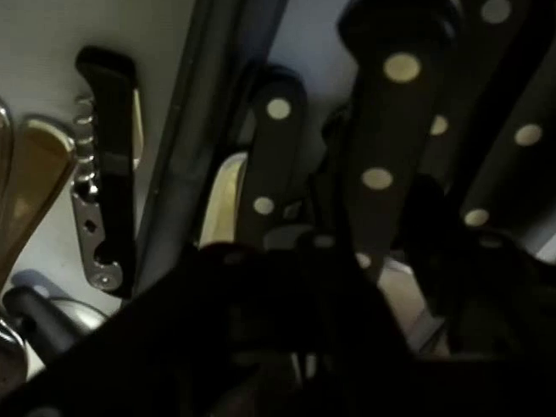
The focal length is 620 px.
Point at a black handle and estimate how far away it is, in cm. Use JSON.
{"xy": [278, 103], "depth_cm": 19.9}
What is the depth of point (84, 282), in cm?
29.7
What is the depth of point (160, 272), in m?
0.262
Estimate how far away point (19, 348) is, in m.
0.325
